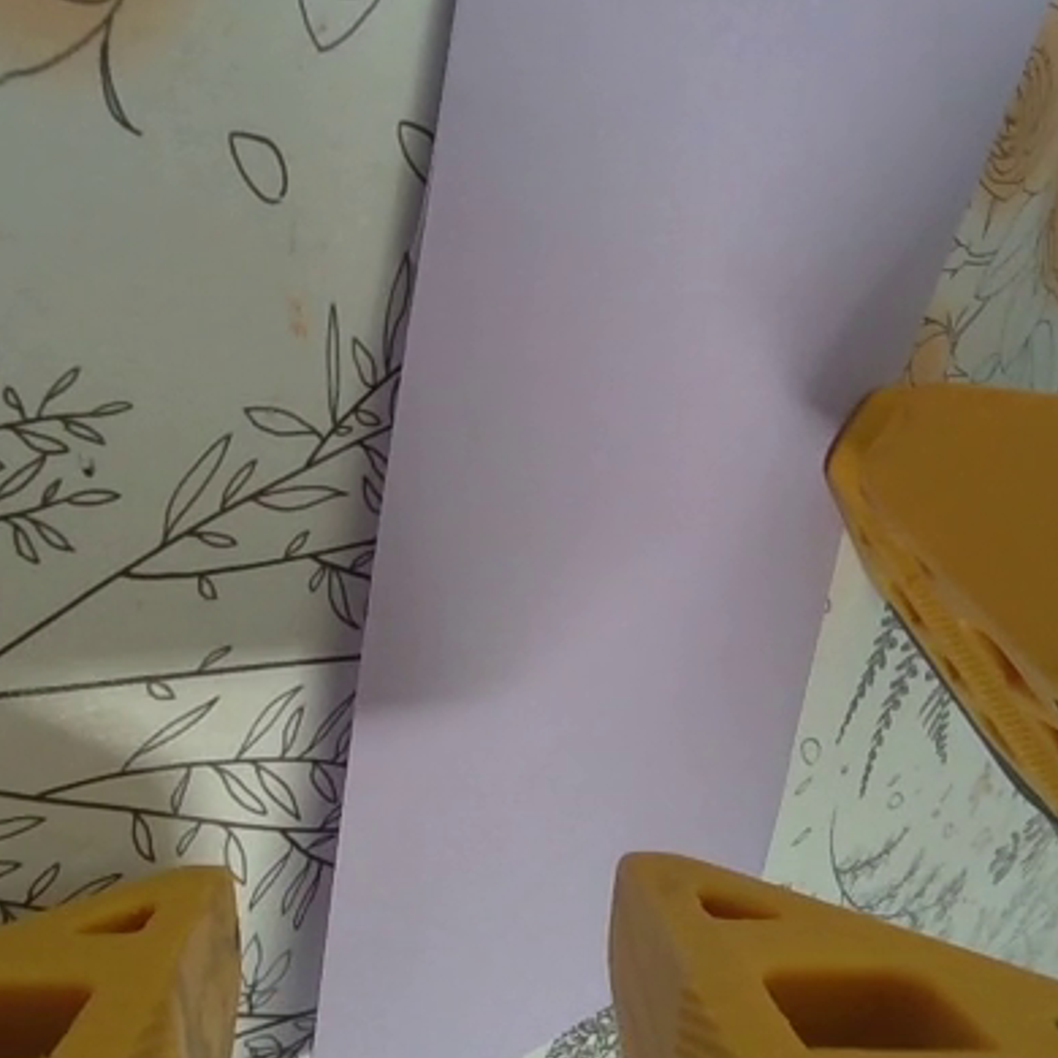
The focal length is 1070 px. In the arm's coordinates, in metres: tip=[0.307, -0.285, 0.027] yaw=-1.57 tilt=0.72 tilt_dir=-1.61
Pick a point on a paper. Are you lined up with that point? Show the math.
Paper: pixel (731, 80)
Going straight down, the gripper lands at: (308, 808)
Error right in the picture ≈ 0.056 m
Error up in the picture ≈ 0.063 m
Picture right, in the arm's axes = (cos(yaw), sin(yaw)) = (cos(-1.57), sin(-1.57)) = (0.001, -1.000)
Picture up, in the arm's axes = (-sin(yaw), cos(yaw)) = (1.000, 0.001)
Move = error right × picture right + error up × picture up = 0.056 × (0.001, -1.000) + 0.063 × (1.000, 0.001) = (0.063, -0.056) m
New position = tip + move = (0.307, -0.285) + (0.063, -0.056) = (0.370, -0.341) m
Length of the move = √(0.063² + (-0.056)²) = 0.084 m
Lined up (within 0.02 m)? 0.084 ≥ 0.02, so no
